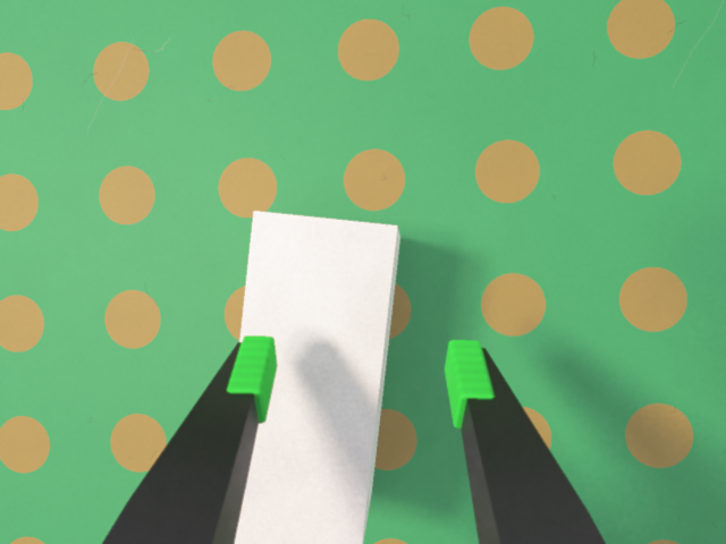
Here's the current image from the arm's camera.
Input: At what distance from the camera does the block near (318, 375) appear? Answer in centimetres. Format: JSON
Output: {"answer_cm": 12.0}
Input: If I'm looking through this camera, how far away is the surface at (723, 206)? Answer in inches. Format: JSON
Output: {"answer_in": 5.9}
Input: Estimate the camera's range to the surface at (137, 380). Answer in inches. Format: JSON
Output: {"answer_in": 6.6}
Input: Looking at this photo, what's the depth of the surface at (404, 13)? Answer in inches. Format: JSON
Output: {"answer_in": 6.2}
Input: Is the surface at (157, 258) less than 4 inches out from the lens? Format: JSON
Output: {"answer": false}
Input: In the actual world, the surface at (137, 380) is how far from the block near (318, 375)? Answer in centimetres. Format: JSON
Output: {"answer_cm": 8.1}
